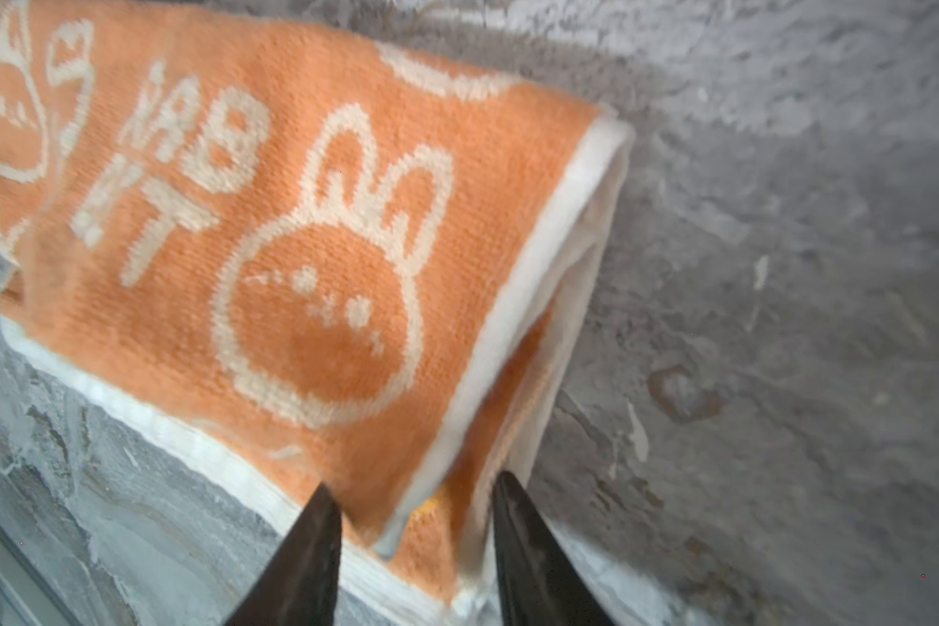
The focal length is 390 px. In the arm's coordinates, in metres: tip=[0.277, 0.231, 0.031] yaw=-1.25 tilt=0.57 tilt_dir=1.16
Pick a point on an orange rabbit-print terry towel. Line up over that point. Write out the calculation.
Orange rabbit-print terry towel: pixel (296, 217)
Where the gripper would land: (413, 494)
Offset right in the image ≈ -0.026 m
Offset up in the image ≈ 0.064 m
Image right, in the arm's axes = (cos(yaw), sin(yaw)) = (cos(-1.25), sin(-1.25)) = (0.315, -0.949)
Image up, in the arm's axes = (-sin(yaw), cos(yaw)) = (0.949, 0.315)
Move = offset right × image right + offset up × image up = -0.026 × (0.315, -0.949) + 0.064 × (0.949, 0.315) = (0.053, 0.045) m
Goal = tip + move = (0.277, 0.231) + (0.053, 0.045) = (0.330, 0.276) m
Length of the move = √(0.053² + 0.045²) = 0.070 m
Lined up before moving (within 0.02 m)? 0.070 ≥ 0.02, so no
